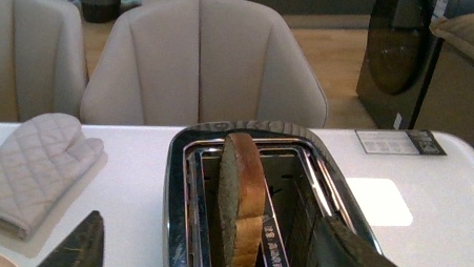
For the fingers to line up with the bread at <241, 204>, the hand should shift 1.5 in to the right.
Ignoring sideways offset, the bread at <241, 204> is ahead of the fingertips along the gripper's axis by 6.2 in.
